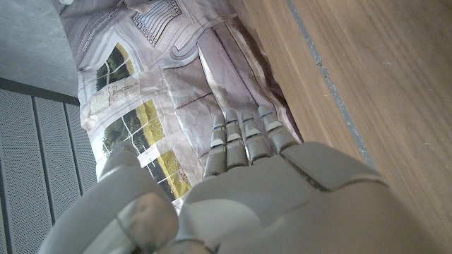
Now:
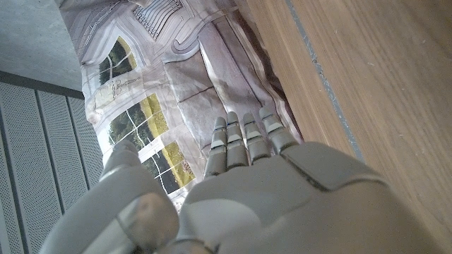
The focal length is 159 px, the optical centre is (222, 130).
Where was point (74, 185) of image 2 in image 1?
[67, 194]
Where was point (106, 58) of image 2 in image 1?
[104, 64]
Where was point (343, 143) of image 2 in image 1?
[352, 152]
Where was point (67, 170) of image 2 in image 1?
[60, 179]
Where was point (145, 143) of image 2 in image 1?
[140, 151]
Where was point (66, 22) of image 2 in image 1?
[65, 29]
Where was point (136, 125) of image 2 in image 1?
[131, 132]
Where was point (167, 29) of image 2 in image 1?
[165, 35]
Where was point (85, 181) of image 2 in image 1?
[79, 190]
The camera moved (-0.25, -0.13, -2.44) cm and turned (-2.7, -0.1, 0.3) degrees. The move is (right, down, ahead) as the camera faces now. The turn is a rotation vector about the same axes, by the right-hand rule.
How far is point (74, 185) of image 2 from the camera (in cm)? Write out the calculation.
Same point in image 1: (67, 194)
Lens distortion: small, but non-square pixels can throw off triangulation
Estimated depth ≈ 115.4 cm
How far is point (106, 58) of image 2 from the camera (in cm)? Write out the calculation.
Same point in image 1: (104, 64)
Lens distortion: small, but non-square pixels can throw off triangulation
Estimated depth ≈ 74.5 cm
